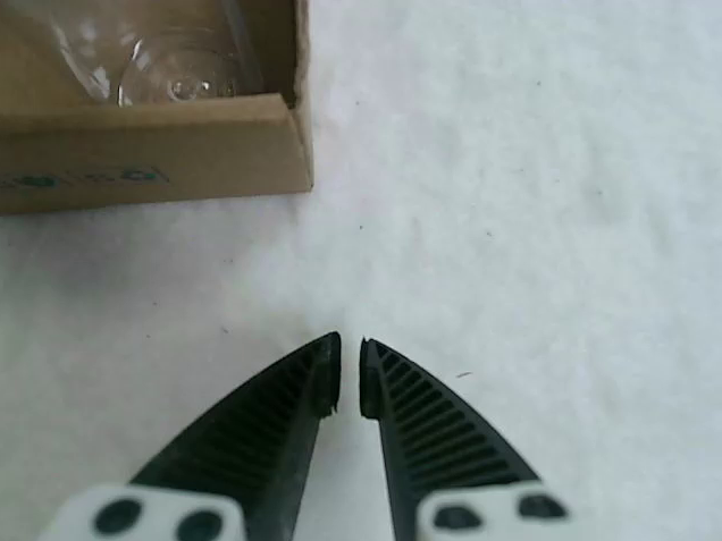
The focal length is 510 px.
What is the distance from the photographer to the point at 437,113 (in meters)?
0.204

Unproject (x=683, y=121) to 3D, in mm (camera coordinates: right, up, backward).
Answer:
(131, 60, -205)

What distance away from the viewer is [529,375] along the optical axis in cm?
19.0

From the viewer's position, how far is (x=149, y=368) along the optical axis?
0.188 meters

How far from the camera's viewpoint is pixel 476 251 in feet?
0.647

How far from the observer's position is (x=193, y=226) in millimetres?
194

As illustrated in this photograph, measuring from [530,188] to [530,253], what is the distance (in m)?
0.026

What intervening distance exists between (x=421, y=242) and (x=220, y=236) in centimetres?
7.6

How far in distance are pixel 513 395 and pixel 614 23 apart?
15.8cm

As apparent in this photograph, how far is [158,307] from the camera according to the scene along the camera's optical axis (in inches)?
7.50

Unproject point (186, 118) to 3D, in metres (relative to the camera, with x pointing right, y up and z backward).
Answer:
(-0.041, 0.036, -0.122)

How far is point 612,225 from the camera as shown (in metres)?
0.199

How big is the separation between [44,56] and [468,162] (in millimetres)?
153

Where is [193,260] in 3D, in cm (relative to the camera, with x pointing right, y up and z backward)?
(-6.3, 0.4, -19.3)

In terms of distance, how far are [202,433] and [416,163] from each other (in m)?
0.138

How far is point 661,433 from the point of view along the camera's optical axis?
0.188m

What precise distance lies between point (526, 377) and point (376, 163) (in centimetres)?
9.9

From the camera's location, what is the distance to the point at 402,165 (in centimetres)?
20.1
